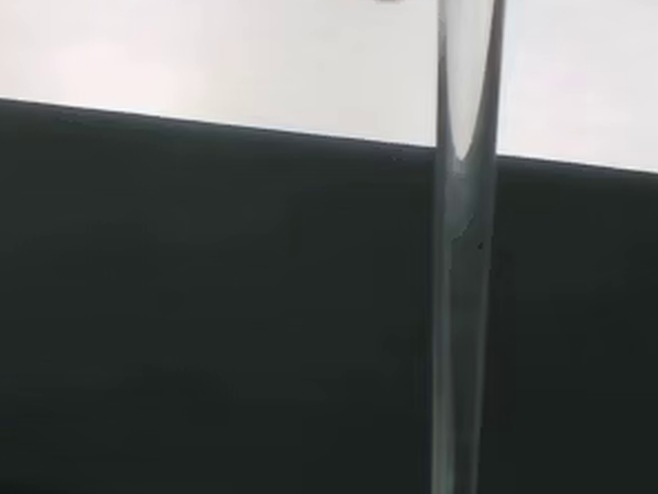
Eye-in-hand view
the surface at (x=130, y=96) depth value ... 2.387 m
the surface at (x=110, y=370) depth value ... 0.633 m
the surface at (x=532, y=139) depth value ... 2.469 m
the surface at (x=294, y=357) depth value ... 0.656 m
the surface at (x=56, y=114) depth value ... 0.832 m
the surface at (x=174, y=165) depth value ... 0.796 m
